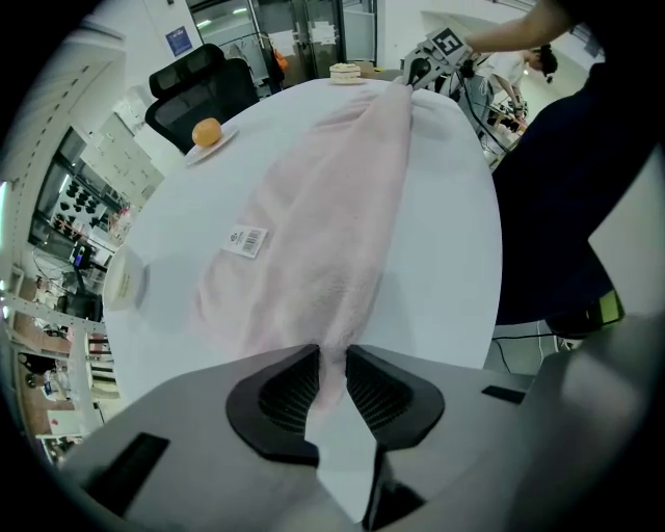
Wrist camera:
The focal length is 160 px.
1. I'm checking: the spot at [414, 355] further than 5 cm from the camera? (Y/N)
Y
2. I'm checking: the spot at [213, 159] further than 10 cm from the camera? (Y/N)
Y
3. I'm checking: the spot at [194, 203] further than 40 cm from the camera? (Y/N)
N
4. I'm checking: the spot at [200, 247] further than 10 cm from the camera? (Y/N)
Y
